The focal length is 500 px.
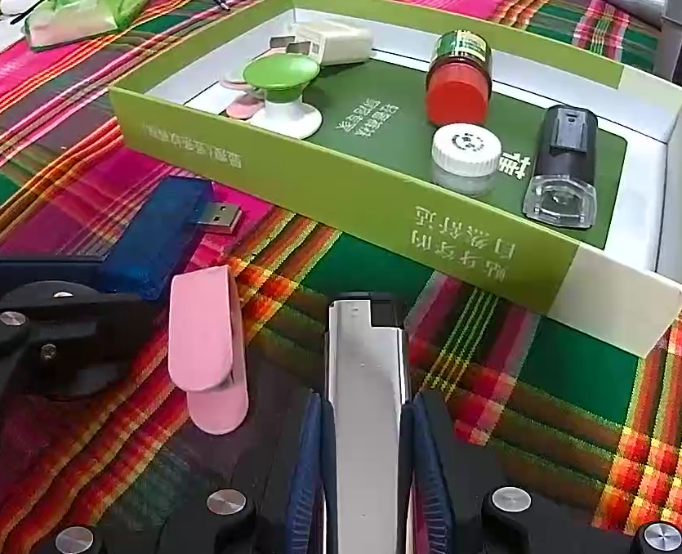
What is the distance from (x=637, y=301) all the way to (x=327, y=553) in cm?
10.7

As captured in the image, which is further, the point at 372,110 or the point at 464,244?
the point at 372,110

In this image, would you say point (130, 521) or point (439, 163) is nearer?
point (130, 521)

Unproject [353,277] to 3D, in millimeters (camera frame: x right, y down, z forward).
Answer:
(4, 0, 166)

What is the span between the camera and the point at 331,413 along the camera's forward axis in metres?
0.116

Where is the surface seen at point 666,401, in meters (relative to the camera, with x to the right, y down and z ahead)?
(0.101, 0.039, 0.129)

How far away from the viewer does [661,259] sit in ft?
0.520

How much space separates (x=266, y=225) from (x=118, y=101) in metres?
0.094

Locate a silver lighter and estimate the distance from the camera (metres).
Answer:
(367, 426), 0.115 metres

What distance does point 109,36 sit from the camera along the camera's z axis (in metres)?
0.337

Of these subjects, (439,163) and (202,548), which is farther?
(439,163)

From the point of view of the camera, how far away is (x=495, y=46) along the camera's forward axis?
235 millimetres

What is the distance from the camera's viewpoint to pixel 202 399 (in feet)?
0.426

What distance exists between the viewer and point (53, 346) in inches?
4.44

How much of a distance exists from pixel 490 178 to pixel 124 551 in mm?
170

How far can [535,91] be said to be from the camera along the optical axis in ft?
0.786

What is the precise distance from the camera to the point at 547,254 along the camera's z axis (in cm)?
13.4

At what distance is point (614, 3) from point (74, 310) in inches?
19.58
